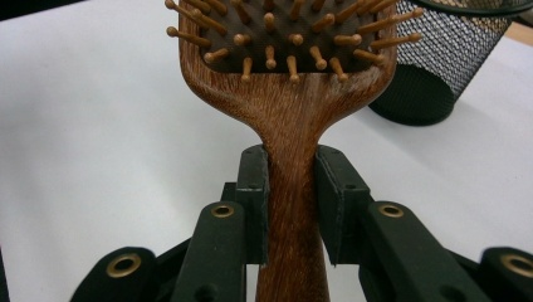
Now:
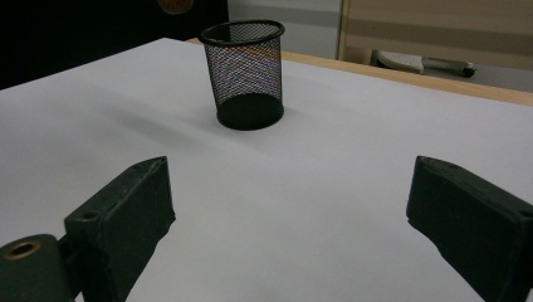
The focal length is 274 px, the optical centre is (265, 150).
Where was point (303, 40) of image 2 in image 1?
out of view
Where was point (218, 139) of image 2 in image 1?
[363, 127]
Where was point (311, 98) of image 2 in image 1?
[487, 89]
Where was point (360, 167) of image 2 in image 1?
out of view
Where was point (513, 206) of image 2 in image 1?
on the gripper
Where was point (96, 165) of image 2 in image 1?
[217, 130]
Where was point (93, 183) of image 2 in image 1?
[217, 157]
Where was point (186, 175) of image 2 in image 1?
hidden
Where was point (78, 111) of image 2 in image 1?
hidden
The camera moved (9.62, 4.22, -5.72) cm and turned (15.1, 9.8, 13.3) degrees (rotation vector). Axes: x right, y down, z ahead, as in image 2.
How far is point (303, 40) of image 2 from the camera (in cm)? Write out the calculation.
Same point in image 1: out of view, so can't triangulate
Depth by eye ≈ 153.7 cm
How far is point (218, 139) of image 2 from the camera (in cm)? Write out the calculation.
Same point in image 1: (363, 127)
Lens distortion: small
Without the rotation = (363, 127) rotated by (-15.1, -9.8, -13.3) degrees = (314, 183)
Parallax in x = 314 - 218 = 96 px
Pixels from centre = 314 - 265 = 49 px
Depth = (focal length × move right - pixels from centre × move ahead) / parallax = (274 × 9.62 - 49 × (-5.72)) / 96 = (2635.88 - (-280.28)) / 96 = 2916.16 / 96 = 30.4 cm
